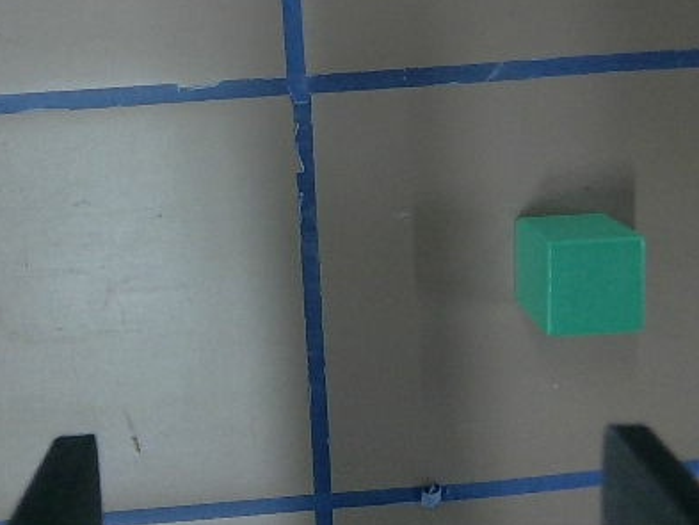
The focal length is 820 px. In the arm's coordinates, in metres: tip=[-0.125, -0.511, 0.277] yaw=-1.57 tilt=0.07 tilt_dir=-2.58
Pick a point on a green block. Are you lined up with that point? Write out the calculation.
Green block: pixel (582, 264)
Where the gripper would land: (283, 173)
Error right in the picture ≈ 0.144 m
Error up in the picture ≈ -0.038 m
Picture right, in the arm's axes = (cos(yaw), sin(yaw)) = (cos(-1.57), sin(-1.57)) = (0.001, -1.000)
Picture up, in the arm's axes = (-sin(yaw), cos(yaw)) = (1.000, 0.001)
Move = error right · picture right + error up · picture up = 0.144 · (0.001, -1.000) + (-0.038) · (1.000, 0.001) = (-0.038, -0.144) m
Target = tip + move = (-0.125, -0.511) + (-0.038, -0.144) = (-0.163, -0.655) m
Length of the move = √((-0.038)² + (-0.144)²) = 0.149 m
Lined up (within 0.02 m)? 0.149 ≥ 0.02, so no
